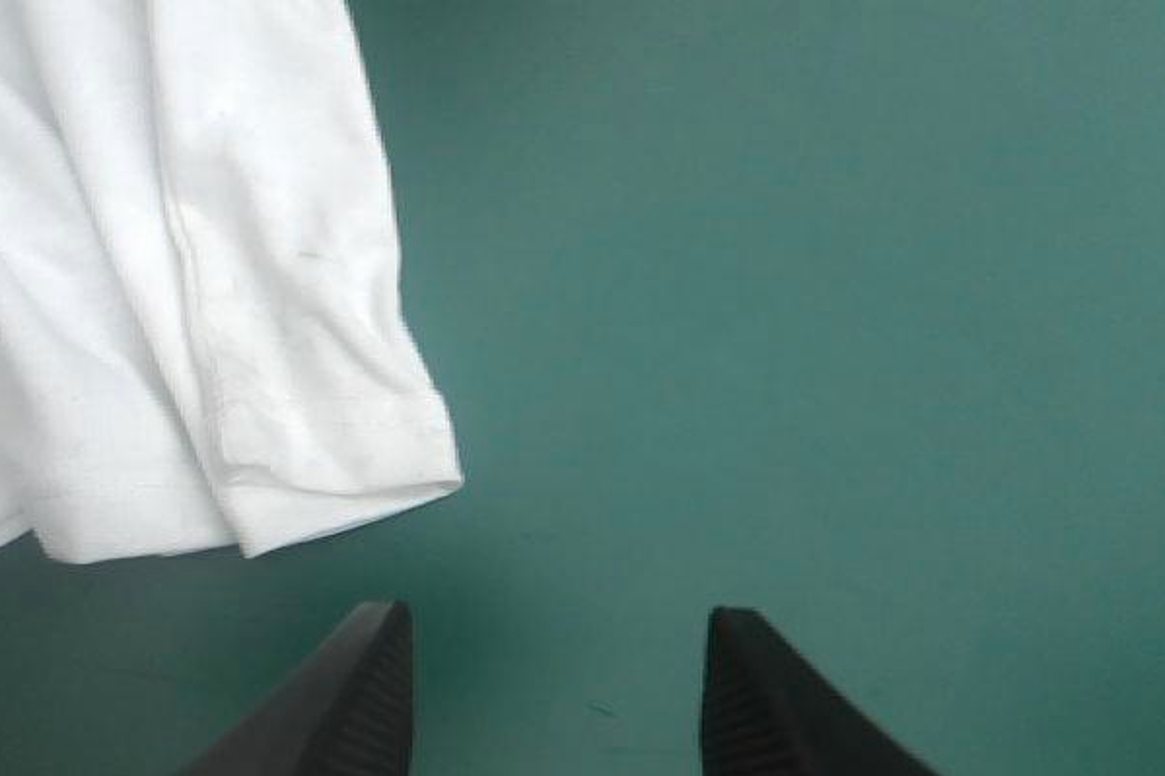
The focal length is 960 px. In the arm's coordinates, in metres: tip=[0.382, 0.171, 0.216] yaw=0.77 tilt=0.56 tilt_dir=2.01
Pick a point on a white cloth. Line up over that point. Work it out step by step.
White cloth: pixel (164, 244)
Spot straight below the gripper: (450, 624)
Gap right in the image ≈ -0.075 m
Gap up in the image ≈ 0.091 m
Image right, in the arm's axes = (cos(yaw), sin(yaw)) = (cos(0.77), sin(0.77)) = (0.718, 0.696)
Image up, in the arm's axes = (-sin(yaw), cos(yaw)) = (-0.696, 0.718)
Move = gap right * image right + gap up * image up = -0.075 * (0.718, 0.696) + 0.091 * (-0.696, 0.718) = (-0.117, 0.013) m
New position = tip + move = (0.382, 0.171) + (-0.117, 0.013) = (0.265, 0.184) m
Length of the move = sqrt((-0.117)^2 + 0.013^2) = 0.118 m
Already lined up (within 0.02 m)? 0.118 >= 0.02, so no
